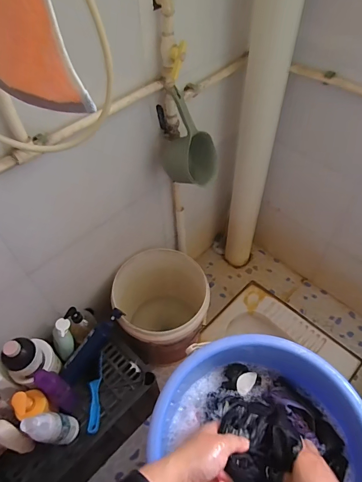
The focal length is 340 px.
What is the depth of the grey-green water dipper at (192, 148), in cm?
87.3
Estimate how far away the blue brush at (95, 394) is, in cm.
100.0
